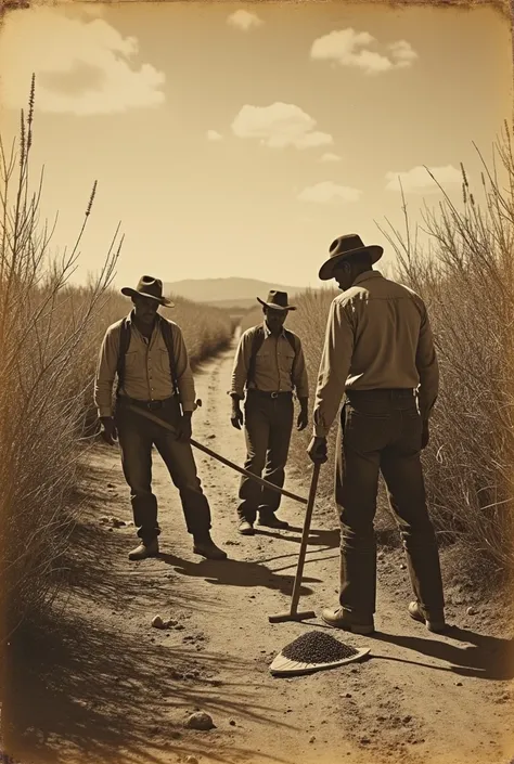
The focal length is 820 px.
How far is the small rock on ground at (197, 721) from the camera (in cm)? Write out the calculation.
Opposite edges: (184, 722), (215, 726)
Real size ~ 12.5 cm
Size in the image = sqrt((215 - 184)**2 + (726 - 722)**2) = 31 px
Depth = focal length * real size / size in the image = 820 * 12.5 / 31 = 330.6 cm
